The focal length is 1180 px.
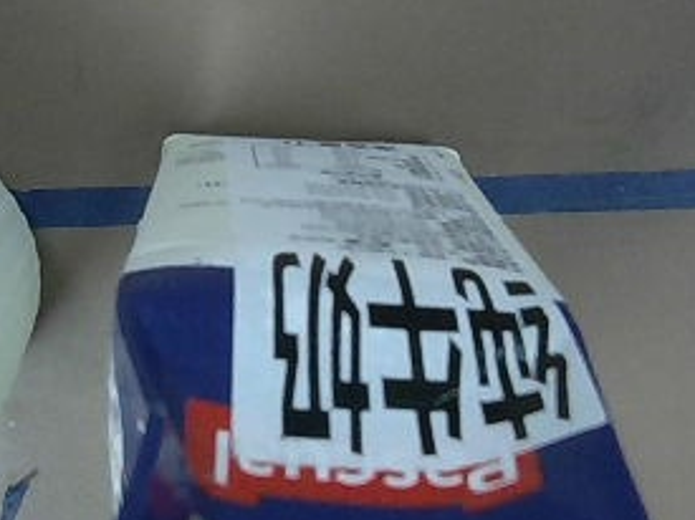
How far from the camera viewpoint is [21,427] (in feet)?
0.99

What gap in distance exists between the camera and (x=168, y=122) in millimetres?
285

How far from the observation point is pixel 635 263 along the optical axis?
308 millimetres

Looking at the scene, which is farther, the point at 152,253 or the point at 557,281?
the point at 557,281

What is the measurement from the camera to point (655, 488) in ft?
1.07

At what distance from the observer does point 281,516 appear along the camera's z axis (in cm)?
13.9

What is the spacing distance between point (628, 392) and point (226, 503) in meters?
0.20

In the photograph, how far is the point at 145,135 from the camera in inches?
11.24

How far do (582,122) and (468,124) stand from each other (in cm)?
2.8

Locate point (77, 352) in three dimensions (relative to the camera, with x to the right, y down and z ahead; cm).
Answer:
(-7.0, 2.4, 29.9)

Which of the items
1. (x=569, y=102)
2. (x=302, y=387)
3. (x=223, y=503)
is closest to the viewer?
(x=223, y=503)

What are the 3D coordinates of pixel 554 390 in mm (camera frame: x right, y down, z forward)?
(29, 18, 164)

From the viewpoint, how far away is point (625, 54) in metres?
0.29

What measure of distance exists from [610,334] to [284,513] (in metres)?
0.19

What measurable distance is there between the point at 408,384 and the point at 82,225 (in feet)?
0.49

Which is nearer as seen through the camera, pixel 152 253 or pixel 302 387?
pixel 302 387

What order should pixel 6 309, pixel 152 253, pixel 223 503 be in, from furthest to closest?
pixel 6 309
pixel 152 253
pixel 223 503

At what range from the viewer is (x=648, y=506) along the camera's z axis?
0.33m

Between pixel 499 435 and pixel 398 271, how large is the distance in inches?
1.45

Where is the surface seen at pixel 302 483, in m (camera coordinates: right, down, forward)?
(-0.006, 0.028, 0.145)

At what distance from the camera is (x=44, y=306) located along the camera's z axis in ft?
0.97

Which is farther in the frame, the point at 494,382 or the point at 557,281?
the point at 557,281

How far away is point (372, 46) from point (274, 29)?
0.02 meters
